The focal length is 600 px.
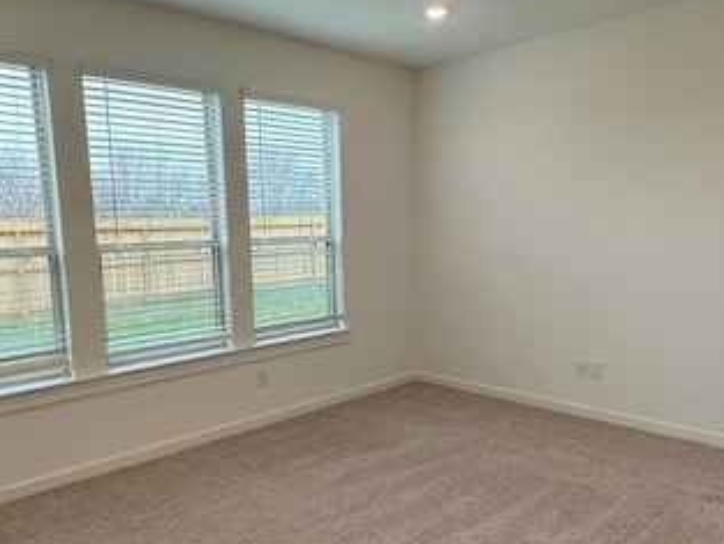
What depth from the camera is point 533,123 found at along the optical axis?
4.53 meters

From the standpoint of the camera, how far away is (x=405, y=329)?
536cm

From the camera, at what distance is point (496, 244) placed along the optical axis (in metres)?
4.83

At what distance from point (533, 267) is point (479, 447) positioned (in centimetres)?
153

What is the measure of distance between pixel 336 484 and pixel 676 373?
2346mm

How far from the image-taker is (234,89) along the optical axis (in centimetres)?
397

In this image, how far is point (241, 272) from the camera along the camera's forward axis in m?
4.06

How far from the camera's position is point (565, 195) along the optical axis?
4.41 metres

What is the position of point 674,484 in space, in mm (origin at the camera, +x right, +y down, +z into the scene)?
(1656, 1151, 3219)

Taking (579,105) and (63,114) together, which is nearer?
(63,114)

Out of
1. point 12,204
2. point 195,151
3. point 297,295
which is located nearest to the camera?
point 12,204

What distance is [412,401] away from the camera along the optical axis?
4781mm

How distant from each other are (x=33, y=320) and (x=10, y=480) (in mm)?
853

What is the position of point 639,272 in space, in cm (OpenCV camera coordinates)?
(183, 2, 409)

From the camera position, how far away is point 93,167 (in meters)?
3.33

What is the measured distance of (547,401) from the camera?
457 cm

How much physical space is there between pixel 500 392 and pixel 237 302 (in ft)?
7.43

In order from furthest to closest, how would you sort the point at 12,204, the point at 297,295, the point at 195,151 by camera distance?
the point at 297,295 → the point at 195,151 → the point at 12,204

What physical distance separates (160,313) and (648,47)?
11.4 ft

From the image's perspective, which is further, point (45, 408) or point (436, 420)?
point (436, 420)

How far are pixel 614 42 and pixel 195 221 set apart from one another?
9.69 feet

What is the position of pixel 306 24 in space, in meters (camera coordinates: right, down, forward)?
(-0.38, -1.59, 3.98)

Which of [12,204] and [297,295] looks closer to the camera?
[12,204]
